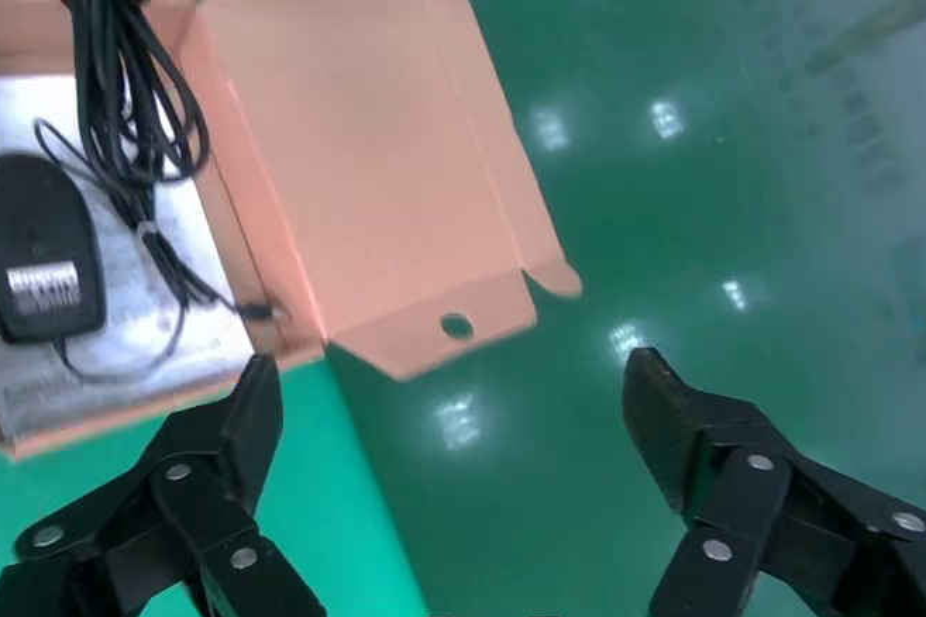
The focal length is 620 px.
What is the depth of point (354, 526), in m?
0.43
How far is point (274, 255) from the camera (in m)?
0.40
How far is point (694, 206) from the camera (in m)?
0.77
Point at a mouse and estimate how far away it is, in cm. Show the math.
Pixel: (31, 247)
Edge pixels: (11, 151), (61, 350)
Apparent span = sqrt((61 - 11)^2 + (350 - 151)^2) = 205 px
Physical span ≈ 11.0 cm
Depth = focal length * physical span / apparent span = 620 * 11.0 / 205 = 33.3 cm
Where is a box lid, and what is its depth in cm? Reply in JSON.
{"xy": [362, 155], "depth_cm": 42.3}
